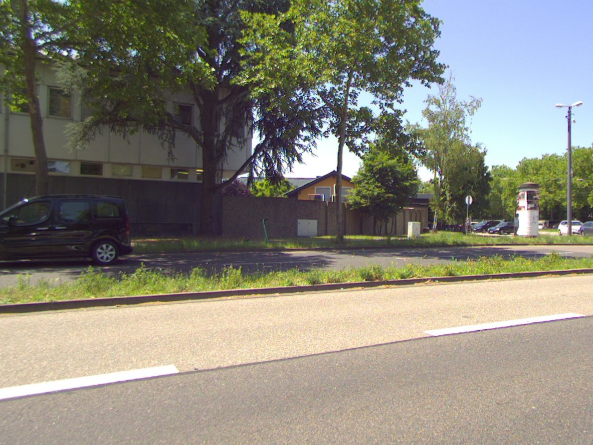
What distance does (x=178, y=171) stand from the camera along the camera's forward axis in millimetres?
31356

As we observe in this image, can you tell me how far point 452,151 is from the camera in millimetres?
40452

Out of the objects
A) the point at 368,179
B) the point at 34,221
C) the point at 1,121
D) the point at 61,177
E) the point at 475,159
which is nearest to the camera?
the point at 34,221

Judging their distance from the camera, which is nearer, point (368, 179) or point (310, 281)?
point (310, 281)

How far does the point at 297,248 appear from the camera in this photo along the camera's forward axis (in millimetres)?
18677

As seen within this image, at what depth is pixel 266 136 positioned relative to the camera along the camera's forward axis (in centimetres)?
2511

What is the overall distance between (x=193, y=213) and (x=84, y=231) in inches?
616

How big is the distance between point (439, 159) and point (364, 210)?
37.1 feet

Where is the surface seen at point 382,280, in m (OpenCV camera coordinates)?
(1.77, 1.14, 10.01)

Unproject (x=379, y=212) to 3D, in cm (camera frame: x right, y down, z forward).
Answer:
(598, -67, 3505)

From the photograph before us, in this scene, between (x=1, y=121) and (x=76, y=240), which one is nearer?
(x=76, y=240)

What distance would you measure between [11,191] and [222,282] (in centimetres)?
1993

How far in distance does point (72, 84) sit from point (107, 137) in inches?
181

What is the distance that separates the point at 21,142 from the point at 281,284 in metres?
20.3

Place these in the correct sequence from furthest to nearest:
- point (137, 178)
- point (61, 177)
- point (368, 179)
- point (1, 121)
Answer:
point (368, 179) > point (137, 178) > point (61, 177) > point (1, 121)

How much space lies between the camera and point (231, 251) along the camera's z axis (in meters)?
16.8

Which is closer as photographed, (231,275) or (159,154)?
(231,275)

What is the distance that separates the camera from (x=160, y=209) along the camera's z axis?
2750cm

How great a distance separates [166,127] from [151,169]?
237 centimetres

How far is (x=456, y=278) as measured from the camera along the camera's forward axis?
10789 millimetres

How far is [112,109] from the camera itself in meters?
22.6

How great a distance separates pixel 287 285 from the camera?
29.9 ft

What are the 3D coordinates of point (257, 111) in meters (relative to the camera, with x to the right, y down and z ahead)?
(-1.80, -4.94, 22.83)
